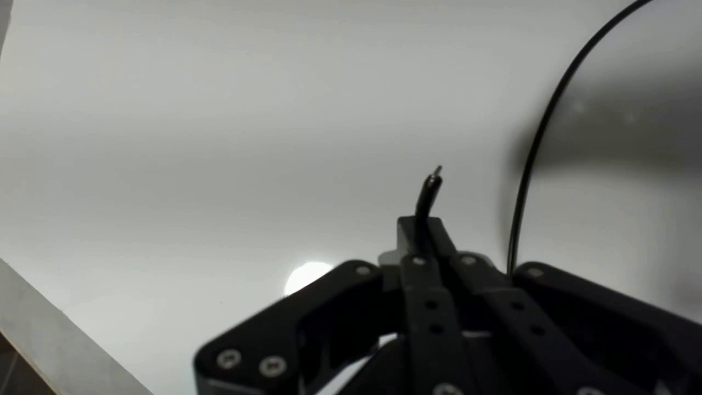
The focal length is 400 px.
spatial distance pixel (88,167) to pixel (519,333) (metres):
0.392
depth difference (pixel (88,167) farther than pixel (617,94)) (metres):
0.145
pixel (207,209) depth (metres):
0.321
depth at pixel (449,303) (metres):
0.098
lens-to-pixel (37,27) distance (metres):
0.367
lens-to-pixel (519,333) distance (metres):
0.088
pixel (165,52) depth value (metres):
0.319
